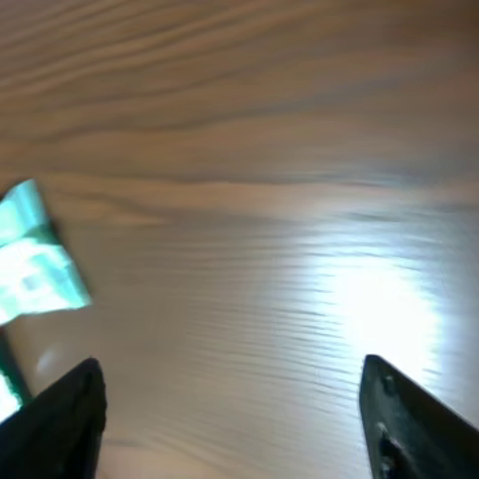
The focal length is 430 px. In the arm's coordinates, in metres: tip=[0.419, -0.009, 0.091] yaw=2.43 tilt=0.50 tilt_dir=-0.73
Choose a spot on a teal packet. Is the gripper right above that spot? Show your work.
Teal packet: at (3, 258)
Spot straight below the gripper: (345, 235)
Error right in the image ≈ -0.216 m
Error up in the image ≈ -0.059 m
Image right, in the arm's axes = (cos(yaw), sin(yaw)) = (cos(2.43), sin(2.43)) = (-0.757, 0.653)
Image up, in the arm's axes = (-sin(yaw), cos(yaw)) = (-0.653, -0.757)
Move = error right · image right + error up · image up = -0.216 · (-0.757, 0.653) + (-0.059) · (-0.653, -0.757) = (0.202, -0.096) m
Goal = tip + move = (0.419, -0.009) + (0.202, -0.096) = (0.621, -0.105) m
Distance to move = √(0.202² + (-0.096)²) = 0.224 m
Lined up (within 0.02 m)? 0.224 ≥ 0.02, so no
